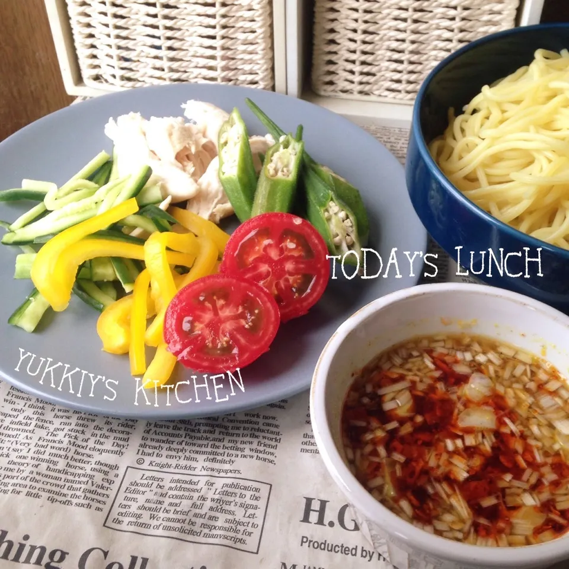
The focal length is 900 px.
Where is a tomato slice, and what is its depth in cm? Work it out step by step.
Pixel: (220, 323)
Edge pixels: (164, 335), (278, 311)
Size in pixels = sqrt((278 - 164)**2 + (335 - 311)**2) = 116 px
True size ~ 5.4 cm
Distance = focal length * true size / size in pixels = 900 * 5.4 / 116 = 41.9 cm
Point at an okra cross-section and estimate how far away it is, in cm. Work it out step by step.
Pixel: (237, 165)
Edge pixels: (231, 112), (243, 221)
Size in pixels = sqrt((243 - 231)**2 + (221 - 112)**2) = 110 px
True size ~ 6.1 cm
Distance = focal length * true size / size in pixels = 900 * 6.1 / 110 = 49.9 cm
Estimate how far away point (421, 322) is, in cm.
39.6
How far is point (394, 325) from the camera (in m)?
0.391
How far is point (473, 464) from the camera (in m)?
0.368
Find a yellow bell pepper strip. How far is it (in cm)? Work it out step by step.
Pixel: (92, 252)
Edge pixels: (36, 285), (186, 255)
Size in pixels = sqrt((186 - 36)**2 + (285 - 255)**2) = 153 px
True size ~ 7.6 cm
Distance = focal length * true size / size in pixels = 900 * 7.6 / 153 = 44.7 cm
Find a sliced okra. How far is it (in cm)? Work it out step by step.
Pixel: (326, 177)
Edge pixels: (248, 99), (368, 233)
Size in pixels = sqrt((368 - 248)**2 + (233 - 99)**2) = 180 px
True size ~ 9.8 cm
Distance = focal length * true size / size in pixels = 900 * 9.8 / 180 = 49.0 cm
